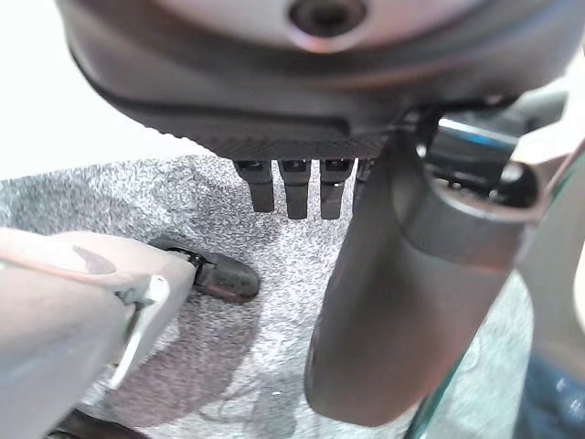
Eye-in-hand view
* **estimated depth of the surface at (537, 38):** 4 centimetres
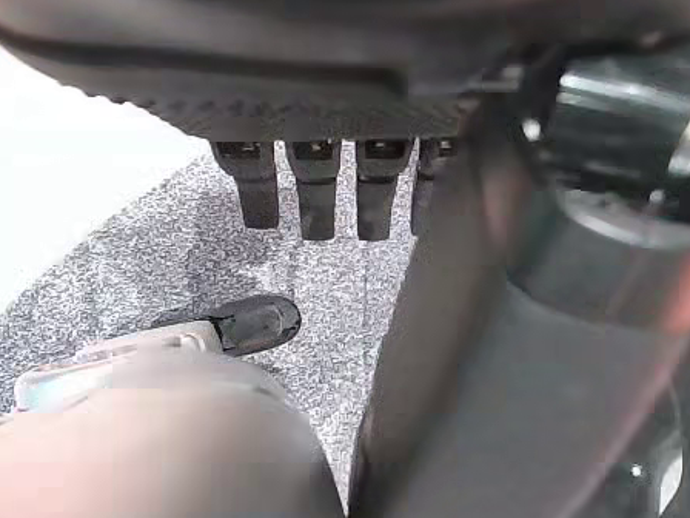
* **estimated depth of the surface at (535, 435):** 6 centimetres
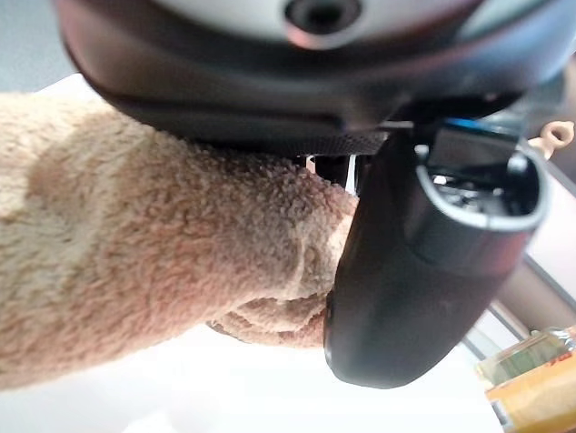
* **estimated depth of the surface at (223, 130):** 6 centimetres
